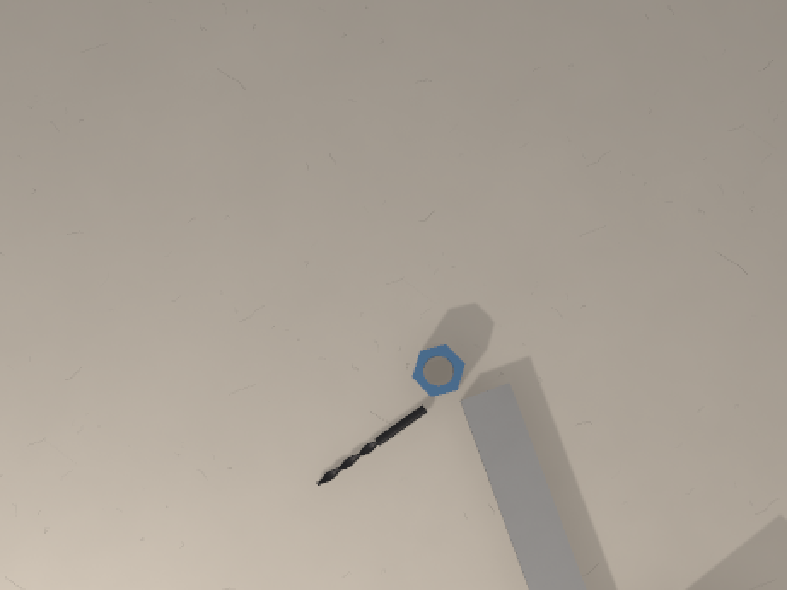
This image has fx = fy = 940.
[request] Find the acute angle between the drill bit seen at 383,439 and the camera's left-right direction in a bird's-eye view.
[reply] 35°.
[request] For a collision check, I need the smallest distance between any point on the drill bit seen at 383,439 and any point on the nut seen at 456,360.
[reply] 0.6 centimeters.
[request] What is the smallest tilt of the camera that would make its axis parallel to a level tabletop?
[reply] 83°.
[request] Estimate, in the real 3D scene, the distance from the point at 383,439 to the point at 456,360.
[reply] 5.9 centimeters.
